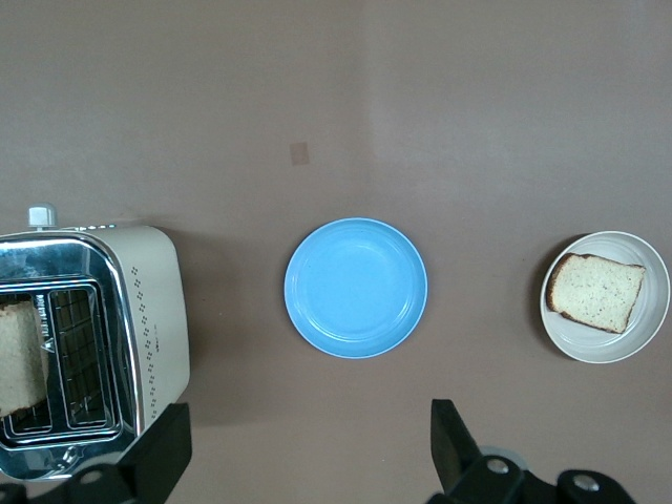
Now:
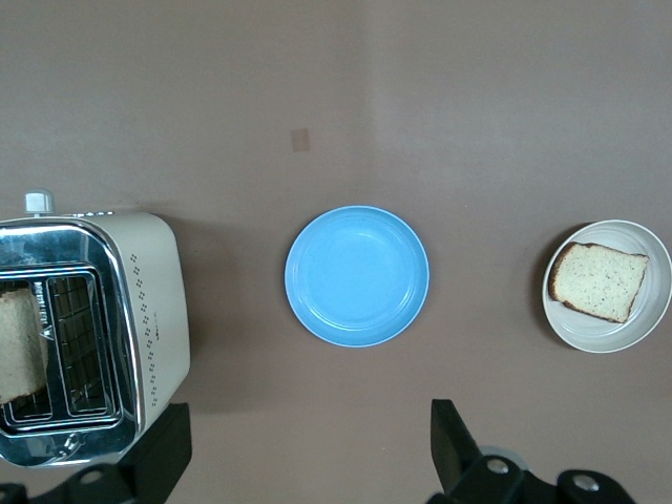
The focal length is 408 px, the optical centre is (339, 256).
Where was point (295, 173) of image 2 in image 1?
[294, 186]
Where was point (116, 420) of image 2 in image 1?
[115, 432]
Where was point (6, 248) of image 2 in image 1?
[9, 261]
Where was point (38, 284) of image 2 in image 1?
[40, 296]
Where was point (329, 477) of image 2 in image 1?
[328, 489]
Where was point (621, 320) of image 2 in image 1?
[619, 331]
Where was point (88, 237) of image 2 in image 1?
[90, 250]
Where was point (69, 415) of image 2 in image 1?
[69, 427]
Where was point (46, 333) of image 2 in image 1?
[47, 345]
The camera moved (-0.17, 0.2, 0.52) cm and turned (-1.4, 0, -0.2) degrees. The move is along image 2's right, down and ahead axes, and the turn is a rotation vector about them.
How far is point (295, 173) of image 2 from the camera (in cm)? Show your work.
Same point in image 1: (294, 186)
Lens distortion: small
Without the rotation = (294, 186) rotated by (1.4, 0, 0.2) degrees = (294, 176)
Disparity in y = 176 - 173 = 3 px, too small to triangulate
Depth by eye ≈ 55.6 cm
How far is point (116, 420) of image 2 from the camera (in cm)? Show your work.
Same point in image 1: (115, 432)
Lens distortion: small
Without the rotation = (115, 432) rotated by (1.4, 0, 0.2) degrees = (117, 420)
Disparity in x = 117 - 116 = 1 px, too small to triangulate
Depth by eye ≈ 40.5 cm
